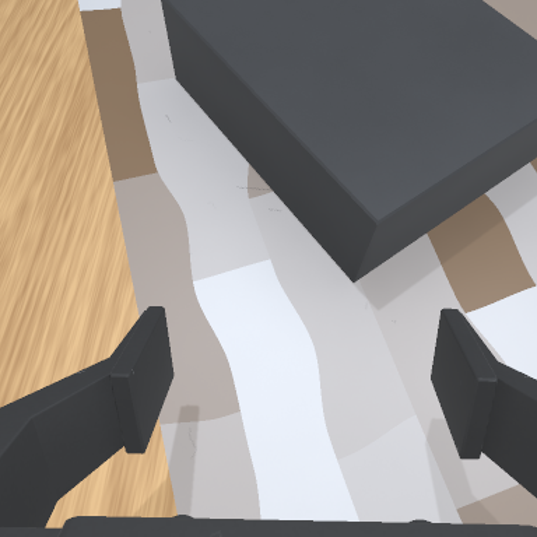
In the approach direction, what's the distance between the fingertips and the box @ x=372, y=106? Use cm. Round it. 7
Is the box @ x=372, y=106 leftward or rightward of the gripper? right
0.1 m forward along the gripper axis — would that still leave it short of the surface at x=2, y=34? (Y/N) Y
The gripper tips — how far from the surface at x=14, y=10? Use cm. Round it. 25
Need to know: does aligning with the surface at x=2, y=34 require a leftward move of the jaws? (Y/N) Y
